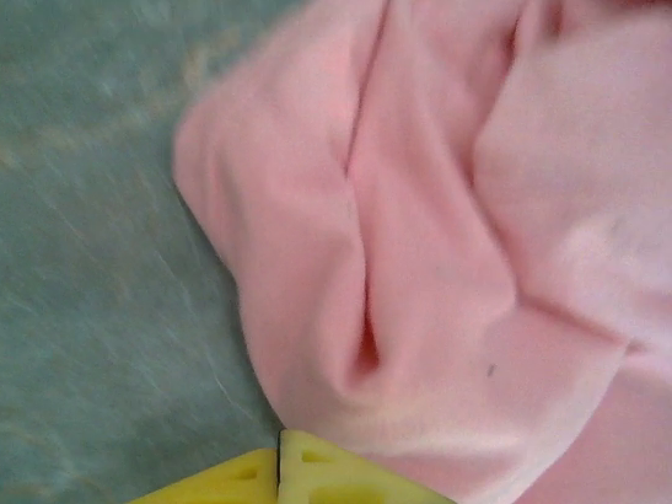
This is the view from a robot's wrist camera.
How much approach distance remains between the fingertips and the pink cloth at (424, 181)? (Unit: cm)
7.5
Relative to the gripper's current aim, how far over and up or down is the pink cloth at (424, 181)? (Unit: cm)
right by 4.3; up by 3.6
